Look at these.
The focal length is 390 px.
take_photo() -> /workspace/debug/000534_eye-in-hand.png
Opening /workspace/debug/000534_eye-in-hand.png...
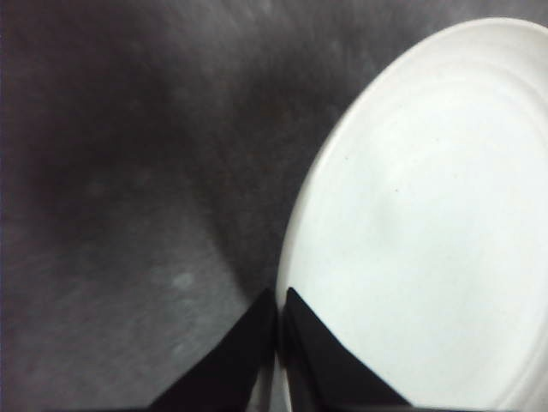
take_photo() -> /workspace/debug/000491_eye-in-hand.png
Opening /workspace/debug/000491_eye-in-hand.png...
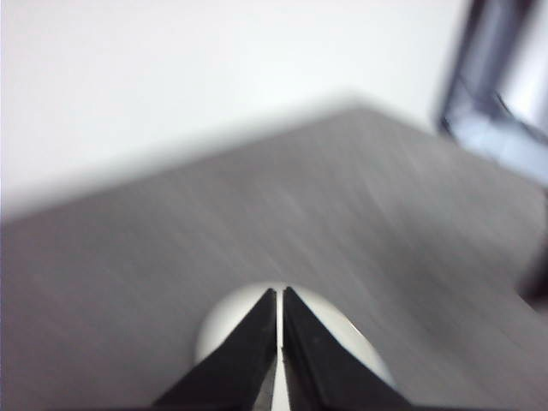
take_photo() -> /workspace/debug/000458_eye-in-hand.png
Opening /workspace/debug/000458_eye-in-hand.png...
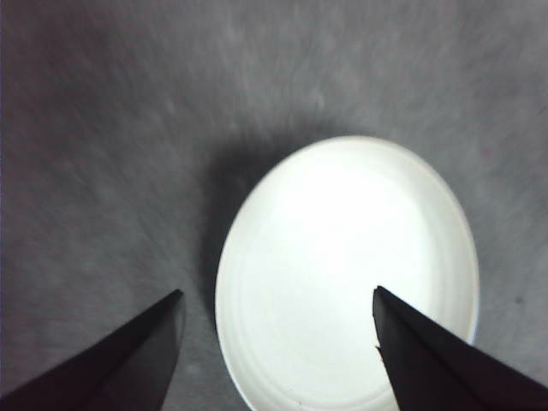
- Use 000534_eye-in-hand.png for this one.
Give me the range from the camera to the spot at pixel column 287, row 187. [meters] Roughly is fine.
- about 0.21 meters
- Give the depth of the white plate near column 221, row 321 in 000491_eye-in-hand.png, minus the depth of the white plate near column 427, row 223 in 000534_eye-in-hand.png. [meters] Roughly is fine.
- 0.36 meters
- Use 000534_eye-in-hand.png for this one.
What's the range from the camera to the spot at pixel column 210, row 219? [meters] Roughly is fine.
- about 0.19 meters
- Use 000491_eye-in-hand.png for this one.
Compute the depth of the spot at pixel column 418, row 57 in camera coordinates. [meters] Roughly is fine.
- about 1.23 meters
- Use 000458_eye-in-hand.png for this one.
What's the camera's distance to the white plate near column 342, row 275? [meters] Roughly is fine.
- about 0.29 meters
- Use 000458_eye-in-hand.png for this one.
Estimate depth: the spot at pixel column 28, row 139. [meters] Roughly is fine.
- about 0.23 meters
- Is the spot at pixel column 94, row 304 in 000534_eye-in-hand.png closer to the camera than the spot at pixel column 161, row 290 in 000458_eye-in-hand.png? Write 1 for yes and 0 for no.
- 1
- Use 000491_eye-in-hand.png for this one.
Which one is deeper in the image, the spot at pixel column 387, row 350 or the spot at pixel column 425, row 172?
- the spot at pixel column 425, row 172
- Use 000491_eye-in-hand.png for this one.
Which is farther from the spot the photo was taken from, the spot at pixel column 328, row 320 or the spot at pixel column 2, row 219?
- the spot at pixel column 2, row 219
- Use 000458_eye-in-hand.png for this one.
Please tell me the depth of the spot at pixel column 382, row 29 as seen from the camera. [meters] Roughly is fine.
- about 0.32 meters
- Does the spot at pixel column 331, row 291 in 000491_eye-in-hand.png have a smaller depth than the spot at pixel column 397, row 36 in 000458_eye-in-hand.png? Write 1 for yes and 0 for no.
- 0
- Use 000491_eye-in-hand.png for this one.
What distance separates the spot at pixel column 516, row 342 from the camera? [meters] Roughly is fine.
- about 0.53 meters
